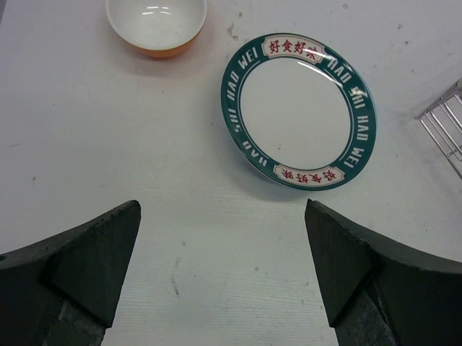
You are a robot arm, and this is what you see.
The way the bowl at (161, 28) must go, vertically in the frame, to land at the plate at (297, 106) is down.
If the bowl at (161, 28) were picked up and set down at the plate at (297, 106), it would have traveled across the image to the right.
